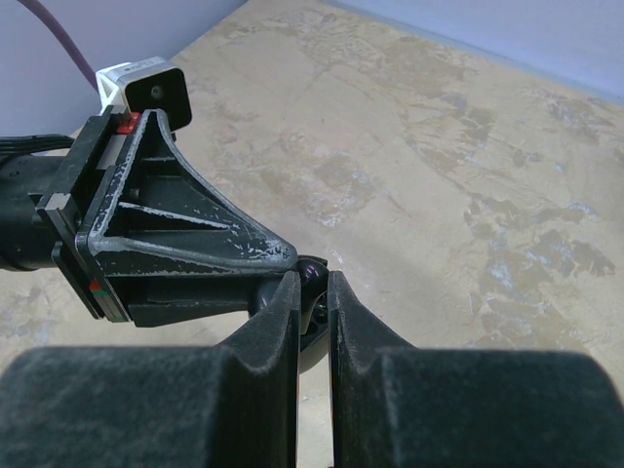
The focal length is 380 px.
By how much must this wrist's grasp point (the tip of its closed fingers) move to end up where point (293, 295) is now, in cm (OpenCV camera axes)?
(-0.6, 0.1, -3.3)

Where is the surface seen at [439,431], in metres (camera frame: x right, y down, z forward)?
(0.010, 0.015, 0.030)

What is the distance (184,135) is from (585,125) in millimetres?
449

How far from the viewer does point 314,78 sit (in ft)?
1.605

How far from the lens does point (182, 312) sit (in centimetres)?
17.6

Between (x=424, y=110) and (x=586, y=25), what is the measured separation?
0.176 m

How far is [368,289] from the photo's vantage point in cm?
33.9

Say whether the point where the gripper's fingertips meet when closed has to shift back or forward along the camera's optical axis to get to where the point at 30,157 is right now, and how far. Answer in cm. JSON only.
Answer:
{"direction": "forward", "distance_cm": 3.3}

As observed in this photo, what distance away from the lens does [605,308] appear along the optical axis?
11.75 inches

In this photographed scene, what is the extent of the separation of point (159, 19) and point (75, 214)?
1.750 feet

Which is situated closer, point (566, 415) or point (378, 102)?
point (566, 415)

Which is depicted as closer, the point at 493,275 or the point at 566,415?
the point at 566,415

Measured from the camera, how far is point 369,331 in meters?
0.088

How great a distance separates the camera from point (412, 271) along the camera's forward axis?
0.340 meters

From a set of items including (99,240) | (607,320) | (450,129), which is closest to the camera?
(99,240)

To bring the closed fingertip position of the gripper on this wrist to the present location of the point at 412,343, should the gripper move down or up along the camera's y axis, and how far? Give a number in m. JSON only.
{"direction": "down", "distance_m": 0.069}

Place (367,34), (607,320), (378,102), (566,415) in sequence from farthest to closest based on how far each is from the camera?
(367,34) → (378,102) → (607,320) → (566,415)

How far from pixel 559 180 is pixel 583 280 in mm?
102

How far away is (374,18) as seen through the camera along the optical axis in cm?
53.2

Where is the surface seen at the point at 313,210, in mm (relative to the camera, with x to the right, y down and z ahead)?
(-5, -29, 389)

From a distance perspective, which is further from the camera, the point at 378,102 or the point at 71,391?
the point at 378,102

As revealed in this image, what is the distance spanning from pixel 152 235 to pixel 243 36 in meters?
0.495

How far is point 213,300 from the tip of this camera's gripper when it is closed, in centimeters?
5.1

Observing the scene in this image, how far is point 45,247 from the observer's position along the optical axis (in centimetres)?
17.3

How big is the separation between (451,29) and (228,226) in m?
0.467

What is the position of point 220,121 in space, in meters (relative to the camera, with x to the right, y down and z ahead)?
(-0.122, -0.147, 0.477)

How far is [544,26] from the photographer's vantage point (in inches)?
16.34
